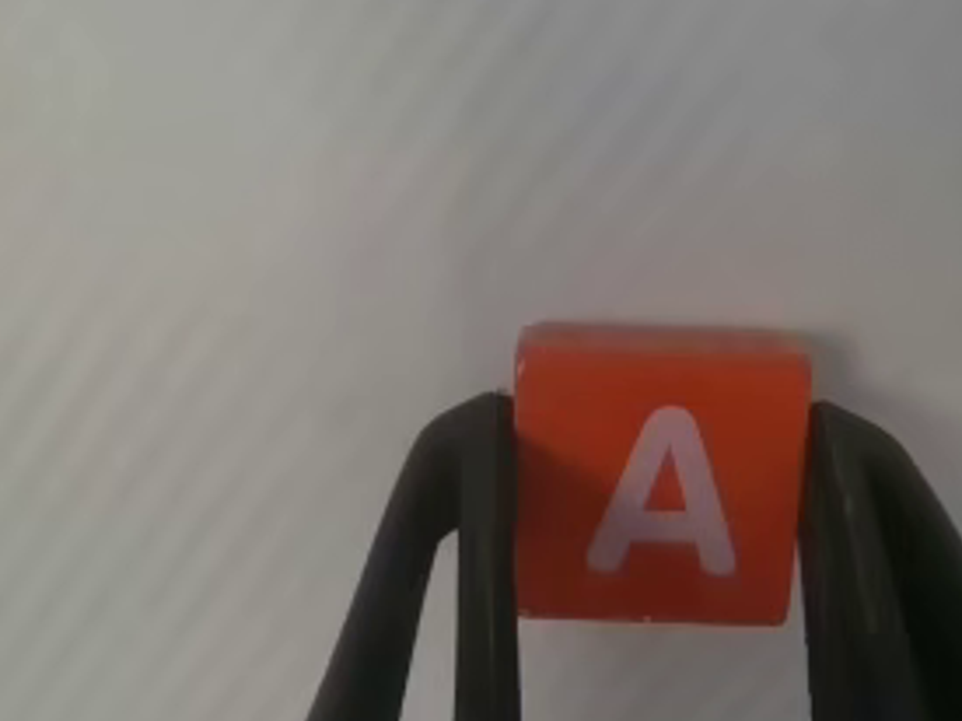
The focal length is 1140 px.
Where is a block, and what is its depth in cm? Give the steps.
Pixel: (655, 407)
Opposite edges: (654, 622), (664, 331)
Size in pixels = sqrt((664 - 654)**2 + (622 - 331)**2) = 291 px
Real size ~ 3.1 cm
Distance = focal length * real size / size in pixels = 1140 * 3.1 / 291 = 12.1 cm
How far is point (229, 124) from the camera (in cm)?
12.2
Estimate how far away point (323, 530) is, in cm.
13.6
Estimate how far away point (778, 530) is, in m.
0.118
